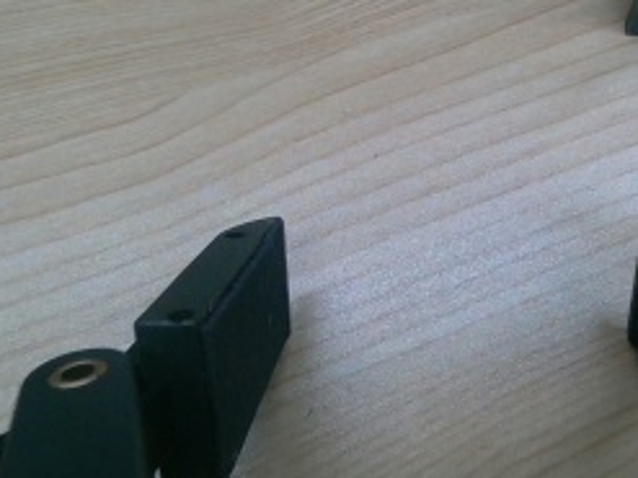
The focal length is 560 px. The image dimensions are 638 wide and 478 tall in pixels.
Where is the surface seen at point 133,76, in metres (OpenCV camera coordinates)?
(-0.046, -0.041, 0.147)

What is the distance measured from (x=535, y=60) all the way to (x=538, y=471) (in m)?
0.10

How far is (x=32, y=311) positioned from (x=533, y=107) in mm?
117

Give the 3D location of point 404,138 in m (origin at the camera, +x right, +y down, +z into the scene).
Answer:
(0.020, -0.024, 0.129)

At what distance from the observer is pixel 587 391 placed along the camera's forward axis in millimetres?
98

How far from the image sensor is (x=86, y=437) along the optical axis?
0.196ft

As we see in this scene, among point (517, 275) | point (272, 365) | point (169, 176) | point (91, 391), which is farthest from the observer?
point (169, 176)

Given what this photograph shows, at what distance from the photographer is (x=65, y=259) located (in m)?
0.12

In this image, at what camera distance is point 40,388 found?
0.221ft

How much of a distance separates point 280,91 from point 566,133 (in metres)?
0.07

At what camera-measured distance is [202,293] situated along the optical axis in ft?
0.24

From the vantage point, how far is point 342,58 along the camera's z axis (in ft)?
0.47

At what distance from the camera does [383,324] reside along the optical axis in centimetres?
10.9

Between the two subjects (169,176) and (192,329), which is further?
(169,176)

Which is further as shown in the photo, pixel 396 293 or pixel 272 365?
pixel 396 293

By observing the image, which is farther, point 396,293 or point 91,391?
point 396,293

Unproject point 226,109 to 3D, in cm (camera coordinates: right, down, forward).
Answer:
(-2.2, -3.1, 13.9)

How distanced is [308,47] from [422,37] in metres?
0.03

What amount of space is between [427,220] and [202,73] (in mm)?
69

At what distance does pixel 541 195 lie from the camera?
4.62 inches

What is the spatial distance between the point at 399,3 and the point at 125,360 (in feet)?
0.39

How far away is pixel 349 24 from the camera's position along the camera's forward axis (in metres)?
0.15

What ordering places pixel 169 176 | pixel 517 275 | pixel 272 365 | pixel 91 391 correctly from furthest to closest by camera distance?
pixel 169 176
pixel 517 275
pixel 272 365
pixel 91 391
